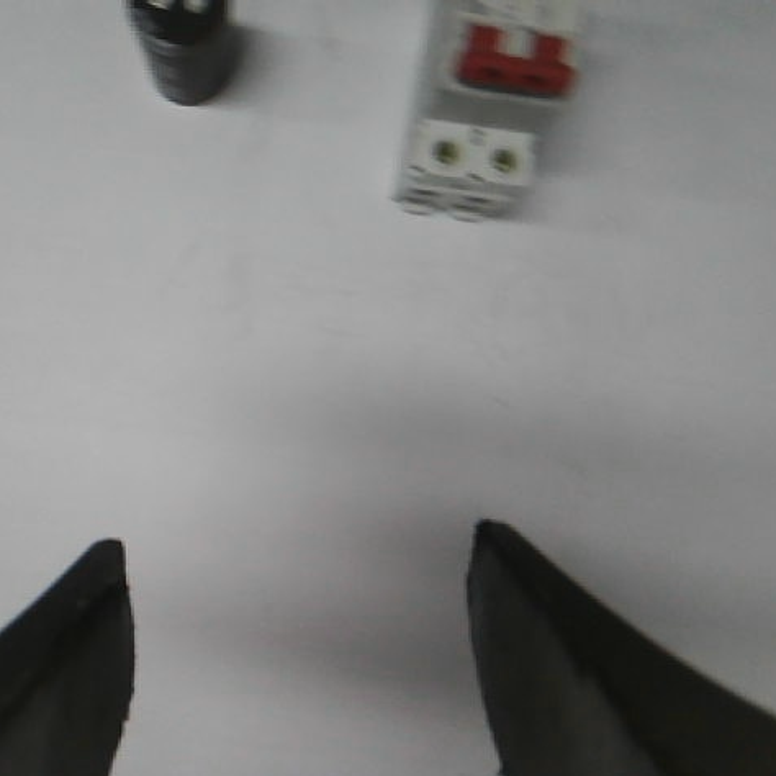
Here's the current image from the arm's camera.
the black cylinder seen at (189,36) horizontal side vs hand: left
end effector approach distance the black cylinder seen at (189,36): 159 millimetres
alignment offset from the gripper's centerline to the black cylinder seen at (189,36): 35 millimetres left, 80 millimetres up
